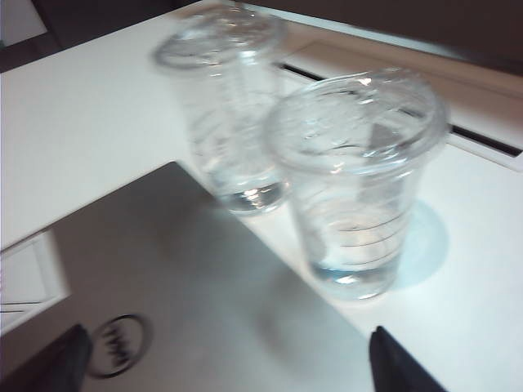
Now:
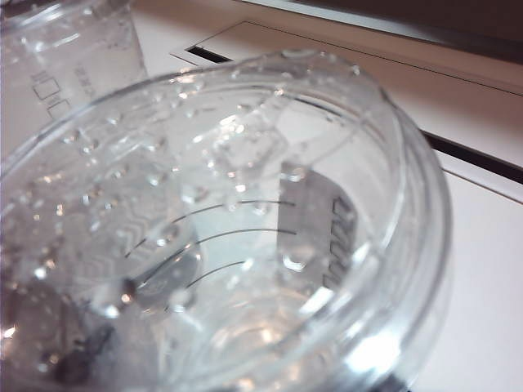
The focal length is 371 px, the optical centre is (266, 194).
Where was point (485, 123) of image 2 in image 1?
[483, 115]
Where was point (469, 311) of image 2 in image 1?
[445, 212]
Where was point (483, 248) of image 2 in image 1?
[462, 183]
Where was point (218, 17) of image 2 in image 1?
[294, 39]
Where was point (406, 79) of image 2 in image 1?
[432, 85]
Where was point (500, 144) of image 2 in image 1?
[489, 127]
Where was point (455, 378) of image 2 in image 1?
[430, 240]
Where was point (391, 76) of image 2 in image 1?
[422, 83]
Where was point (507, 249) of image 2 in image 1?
[476, 184]
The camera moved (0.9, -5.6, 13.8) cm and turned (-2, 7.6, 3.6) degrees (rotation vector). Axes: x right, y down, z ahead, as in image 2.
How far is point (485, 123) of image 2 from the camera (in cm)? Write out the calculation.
Same point in image 1: (483, 115)
Lens distortion: small
With the camera's turn undone = (483, 115) rotated by (2, -7.6, -3.6) degrees = (418, 96)
Parallax in x = 418 - 485 = -67 px
Pixels from centre = 418 - 266 = 152 px
Depth = (focal length * move right - pixels from centre * move ahead) / parallax = (371 * 0.9 - 152 * 13.8) / (-67) = (333.9 - 2097.6) / (-67) = -1763.7 / (-67) = 26.3 cm
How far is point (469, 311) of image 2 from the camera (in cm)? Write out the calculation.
Same point in image 1: (445, 212)
Lens distortion: small
With the camera's turn undone = (445, 212) rotated by (2, -7.6, -3.6) degrees = (388, 189)
Parallax in y = 189 - 311 = -122 px
Pixels from centre = 189 - 194 = -5 px
Depth = (focal length * move down - pixels from centre * move ahead) / parallax = (371 * (-5.6) - (-5) * 13.8) / (-122) = (-2077.6 - (-69)) / (-122) = -2008.6 / (-122) = 16.5 cm
